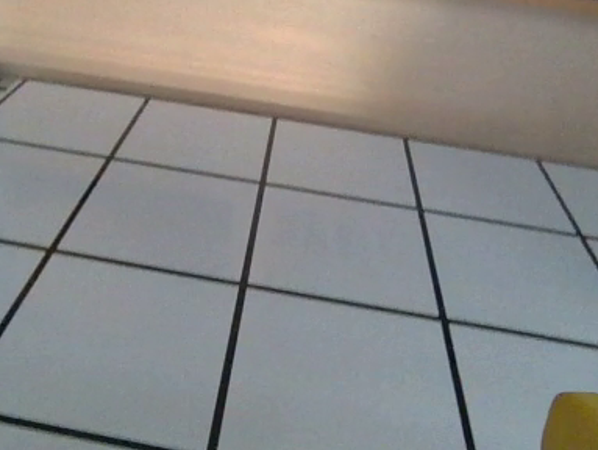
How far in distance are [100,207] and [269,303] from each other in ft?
0.385

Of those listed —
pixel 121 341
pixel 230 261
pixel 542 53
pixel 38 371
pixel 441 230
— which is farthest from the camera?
pixel 542 53

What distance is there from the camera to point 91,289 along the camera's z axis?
28.9cm

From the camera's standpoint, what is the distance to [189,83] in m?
0.491

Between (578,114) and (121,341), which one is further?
(578,114)

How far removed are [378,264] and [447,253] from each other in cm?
4.6

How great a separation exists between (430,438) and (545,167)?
0.937 ft

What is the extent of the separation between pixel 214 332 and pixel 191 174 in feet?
0.455

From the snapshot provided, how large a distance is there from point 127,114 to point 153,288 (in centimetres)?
19.3

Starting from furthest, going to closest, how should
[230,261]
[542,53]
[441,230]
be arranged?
[542,53] → [441,230] → [230,261]

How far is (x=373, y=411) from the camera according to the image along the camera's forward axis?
26.1 cm

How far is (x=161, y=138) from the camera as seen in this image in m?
0.423

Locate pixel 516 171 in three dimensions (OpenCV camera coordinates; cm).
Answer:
(15.5, -3.9, 46.2)

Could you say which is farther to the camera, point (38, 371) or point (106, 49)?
point (106, 49)

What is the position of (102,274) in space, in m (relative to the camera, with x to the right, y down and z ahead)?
(-0.097, 0.024, 0.299)

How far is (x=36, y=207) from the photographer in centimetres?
33.4

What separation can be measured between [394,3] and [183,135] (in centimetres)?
18.3

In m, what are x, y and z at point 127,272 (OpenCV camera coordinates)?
(-0.086, 0.024, 0.303)

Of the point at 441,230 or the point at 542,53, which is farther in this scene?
the point at 542,53

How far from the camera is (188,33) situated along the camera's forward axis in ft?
1.547

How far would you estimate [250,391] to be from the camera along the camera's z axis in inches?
10.12

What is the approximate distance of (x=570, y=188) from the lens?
456 millimetres

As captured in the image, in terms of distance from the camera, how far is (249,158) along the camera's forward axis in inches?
16.48
